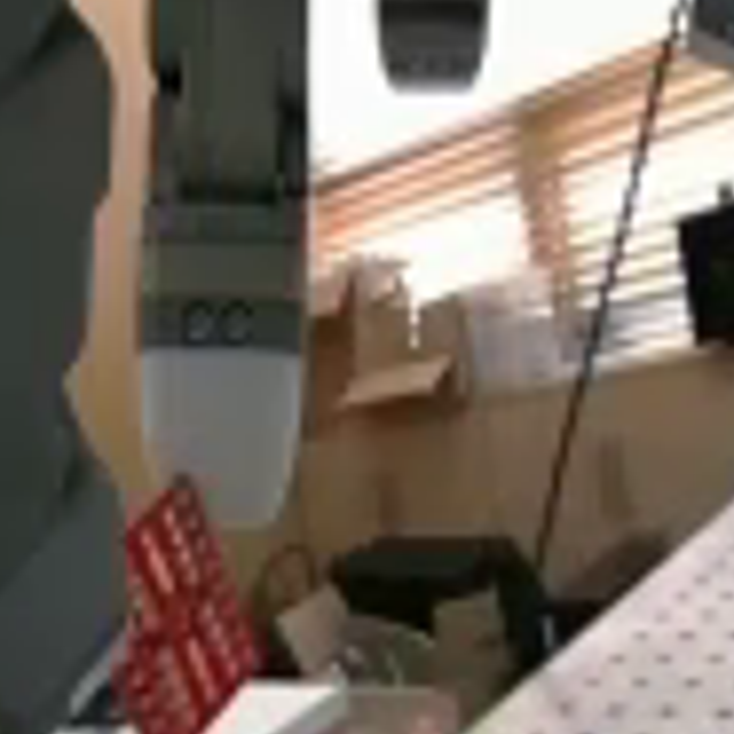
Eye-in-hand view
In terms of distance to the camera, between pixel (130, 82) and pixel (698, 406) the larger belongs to pixel (130, 82).
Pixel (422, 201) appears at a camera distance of 11.1 ft.
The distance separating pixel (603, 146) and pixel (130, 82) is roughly 4.7 ft.
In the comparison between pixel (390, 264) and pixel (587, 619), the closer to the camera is pixel (587, 619).
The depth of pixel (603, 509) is 9.3 ft.
